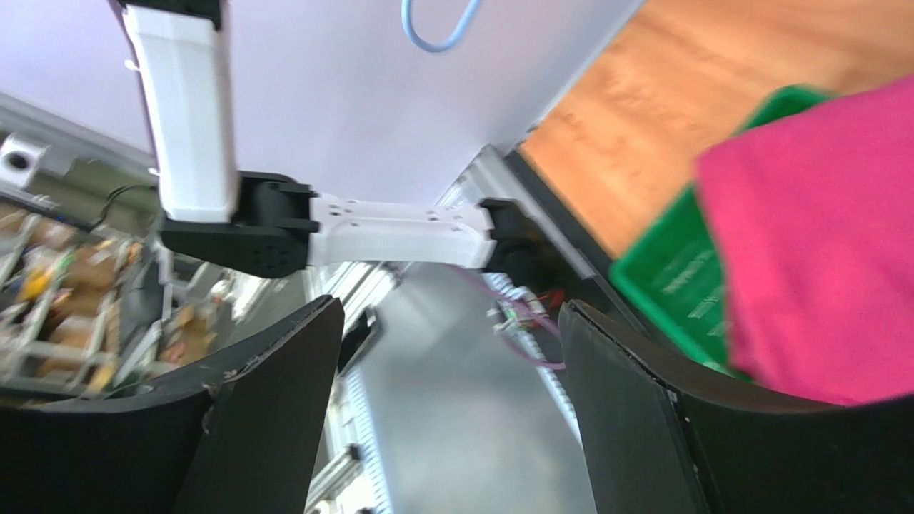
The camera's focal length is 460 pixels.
(1) In a straight line, how far is the green tray seen at (668,277) from the fingertips?
a: 25.9 cm
b: 74.6 cm
c: 43.9 cm
d: 126.7 cm
Solution: c: 43.9 cm
(2) Left or right: where is the cloth seen at (807,180) relative to the jaws?
a: right
b: left
Solution: a: right
(3) how much further forward from the gripper tips to the cloth seen at (807,180)
a: 12.6 cm
b: 20.5 cm
Solution: b: 20.5 cm
